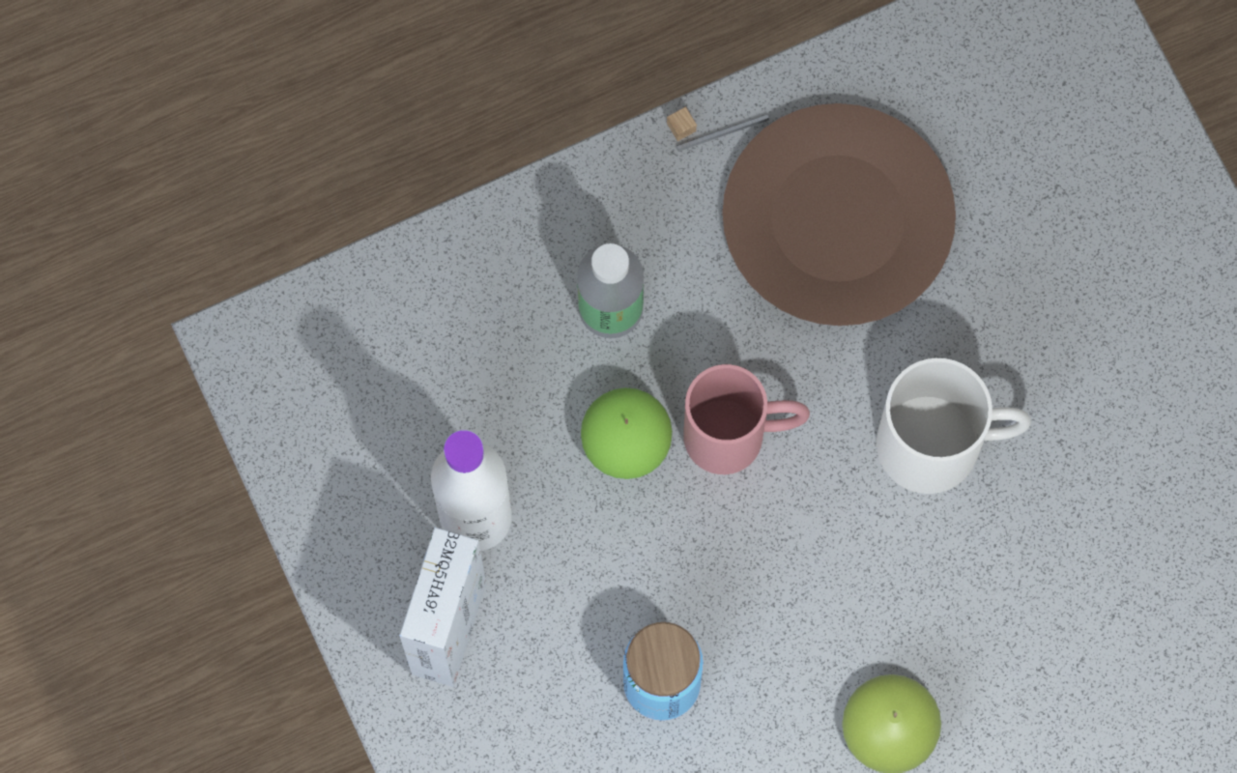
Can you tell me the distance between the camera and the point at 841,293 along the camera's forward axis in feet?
9.957

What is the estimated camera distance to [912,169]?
3060 millimetres

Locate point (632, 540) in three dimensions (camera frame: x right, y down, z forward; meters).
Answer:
(0.012, 0.128, 2.989)

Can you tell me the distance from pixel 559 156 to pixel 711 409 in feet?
0.849

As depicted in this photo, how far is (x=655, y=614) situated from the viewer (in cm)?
297.3

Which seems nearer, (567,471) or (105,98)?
(567,471)

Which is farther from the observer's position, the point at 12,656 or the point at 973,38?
the point at 12,656

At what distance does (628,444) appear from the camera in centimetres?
294.2

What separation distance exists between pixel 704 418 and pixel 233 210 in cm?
105.8

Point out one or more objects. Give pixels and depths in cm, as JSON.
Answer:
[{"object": "bottle", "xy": [610, 291], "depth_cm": 293.1}, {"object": "mug", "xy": [938, 425], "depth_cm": 301.0}]

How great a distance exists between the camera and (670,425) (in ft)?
9.738

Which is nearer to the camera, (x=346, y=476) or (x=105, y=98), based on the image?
(x=346, y=476)

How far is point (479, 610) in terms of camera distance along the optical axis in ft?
9.758

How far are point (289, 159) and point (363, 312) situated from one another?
0.928 m

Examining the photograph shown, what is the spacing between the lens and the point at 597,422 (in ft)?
9.677

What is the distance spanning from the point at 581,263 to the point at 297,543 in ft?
1.091

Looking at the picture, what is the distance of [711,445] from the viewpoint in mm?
2917

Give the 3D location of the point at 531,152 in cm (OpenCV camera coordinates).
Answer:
(-9.6, -25.6, 394.0)
